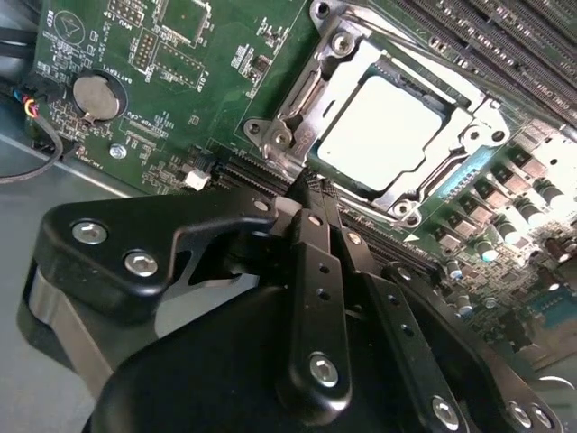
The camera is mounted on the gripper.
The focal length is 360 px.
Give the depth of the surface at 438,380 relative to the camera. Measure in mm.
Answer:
Approximately 72mm.
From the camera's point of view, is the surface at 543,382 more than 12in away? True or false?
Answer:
False.
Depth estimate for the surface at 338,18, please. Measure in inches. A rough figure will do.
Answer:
Approximately 5in.
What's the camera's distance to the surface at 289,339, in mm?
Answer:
67mm.
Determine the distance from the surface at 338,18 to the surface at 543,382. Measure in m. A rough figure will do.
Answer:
~0.22m
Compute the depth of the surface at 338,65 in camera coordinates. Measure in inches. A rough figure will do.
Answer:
Depth: 6in.
